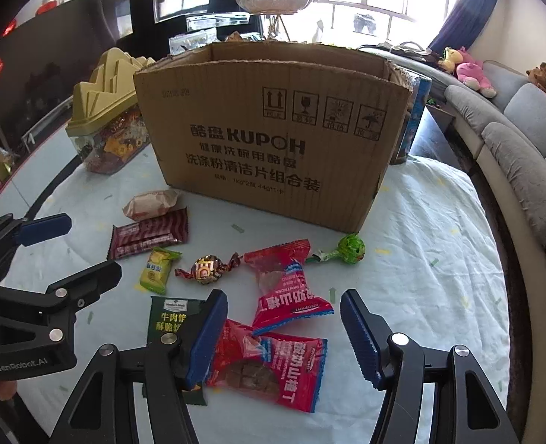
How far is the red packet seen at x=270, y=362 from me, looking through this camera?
5.2in
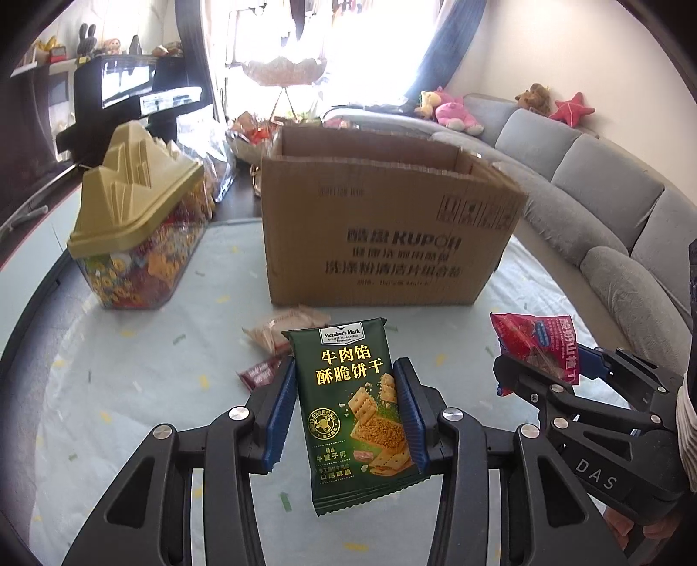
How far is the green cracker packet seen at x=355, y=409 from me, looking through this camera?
4.1in
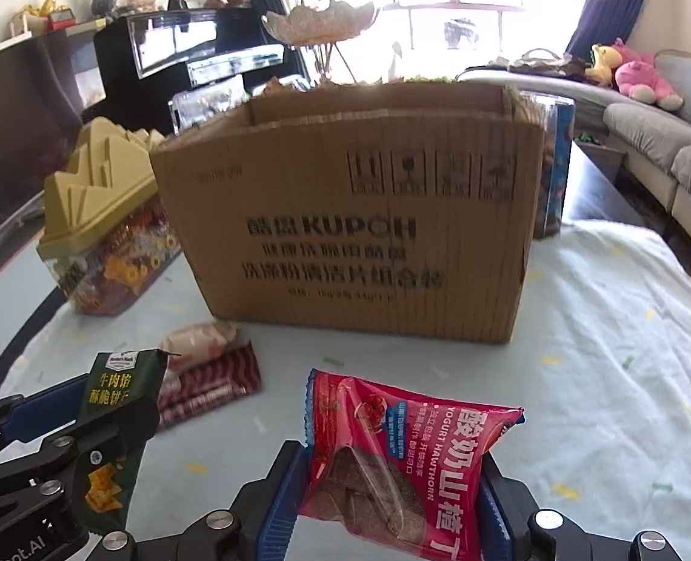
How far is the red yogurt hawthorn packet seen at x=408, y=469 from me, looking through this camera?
3.6in
